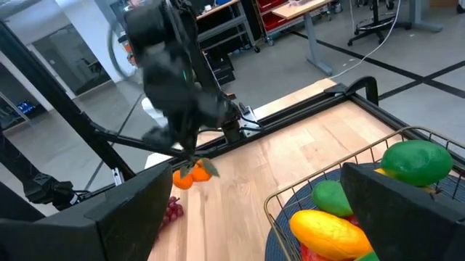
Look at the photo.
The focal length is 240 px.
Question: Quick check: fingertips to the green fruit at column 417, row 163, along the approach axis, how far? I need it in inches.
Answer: 7.1

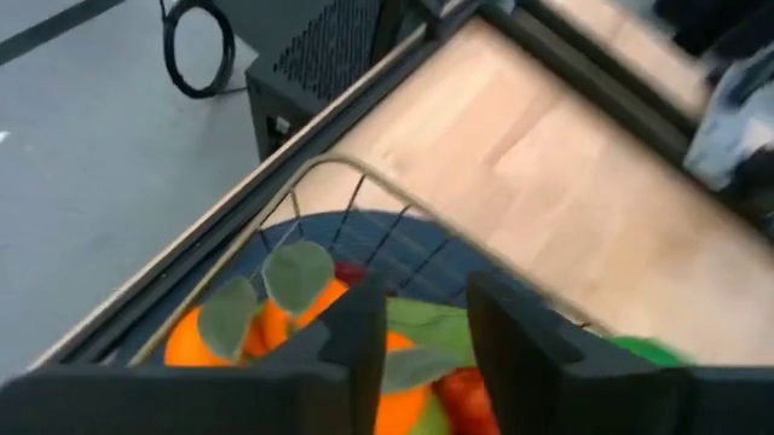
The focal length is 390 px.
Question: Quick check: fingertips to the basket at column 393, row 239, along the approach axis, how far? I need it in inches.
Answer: 8.0

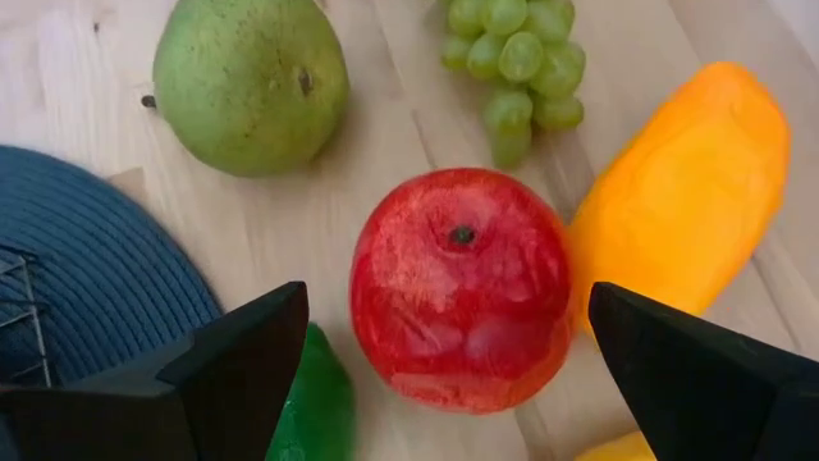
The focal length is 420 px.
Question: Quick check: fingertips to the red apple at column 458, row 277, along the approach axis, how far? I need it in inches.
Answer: 0.2

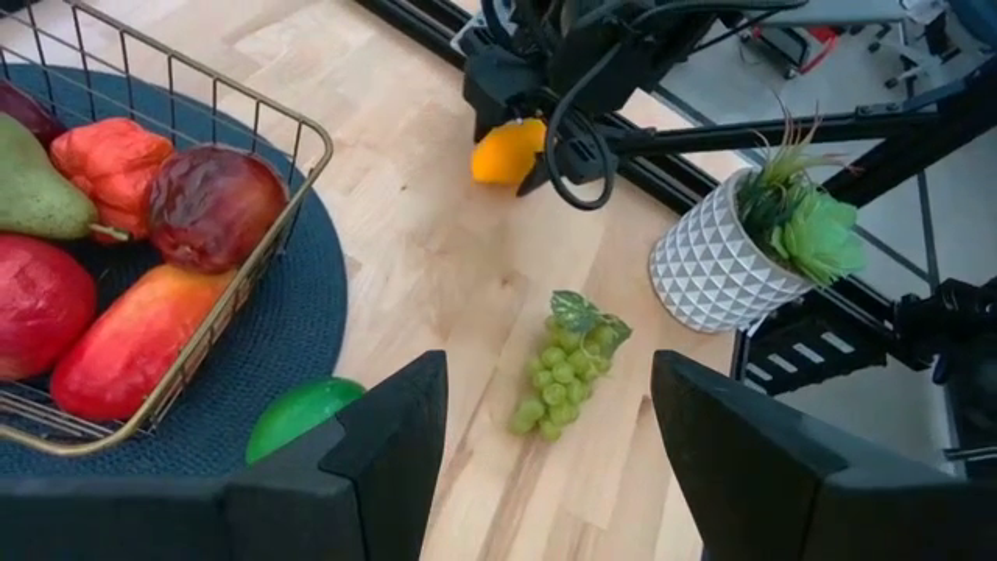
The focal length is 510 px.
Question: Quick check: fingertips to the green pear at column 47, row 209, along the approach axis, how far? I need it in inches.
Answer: 7.1

